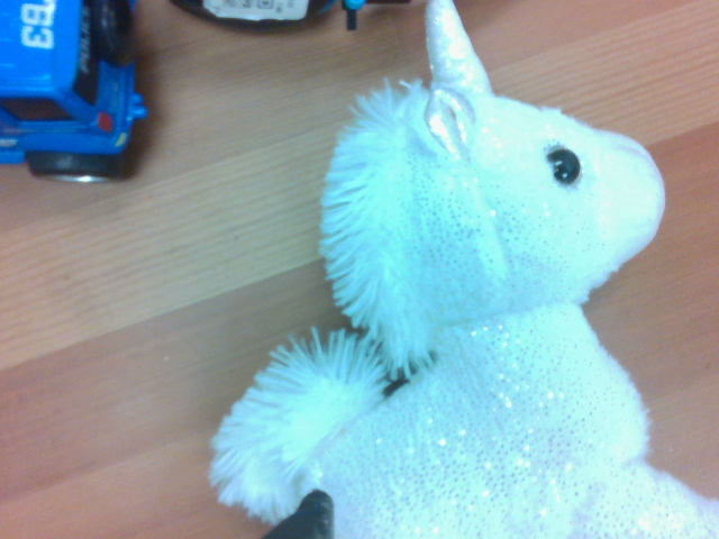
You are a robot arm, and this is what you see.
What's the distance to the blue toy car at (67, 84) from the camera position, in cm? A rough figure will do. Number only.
19

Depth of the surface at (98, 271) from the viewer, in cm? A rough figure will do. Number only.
24

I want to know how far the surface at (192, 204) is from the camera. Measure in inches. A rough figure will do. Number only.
9

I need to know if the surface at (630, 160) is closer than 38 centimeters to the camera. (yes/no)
Yes.

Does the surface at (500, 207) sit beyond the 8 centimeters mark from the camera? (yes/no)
Yes.

